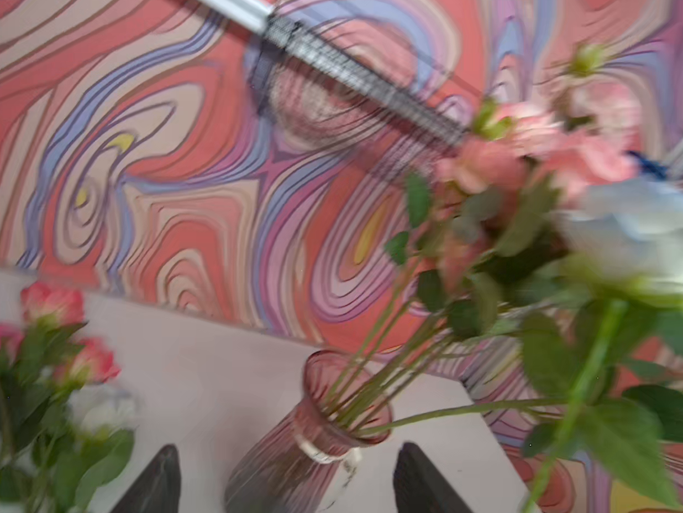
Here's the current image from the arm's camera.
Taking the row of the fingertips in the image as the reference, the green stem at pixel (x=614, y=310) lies above it.
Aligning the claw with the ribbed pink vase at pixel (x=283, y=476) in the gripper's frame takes 0.1 inches to the left and 10.7 inches down.
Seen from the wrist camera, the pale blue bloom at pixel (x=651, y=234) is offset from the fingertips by 6.9 inches to the right.
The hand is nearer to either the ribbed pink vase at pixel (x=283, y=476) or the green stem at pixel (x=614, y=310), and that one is the green stem.
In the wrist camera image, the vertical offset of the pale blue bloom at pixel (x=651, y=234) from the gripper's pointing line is 0.6 inches up.
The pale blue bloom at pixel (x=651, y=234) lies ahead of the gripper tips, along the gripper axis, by 3.9 inches.
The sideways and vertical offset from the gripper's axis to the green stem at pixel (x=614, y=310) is 7.3 inches to the right and 1.2 inches down.
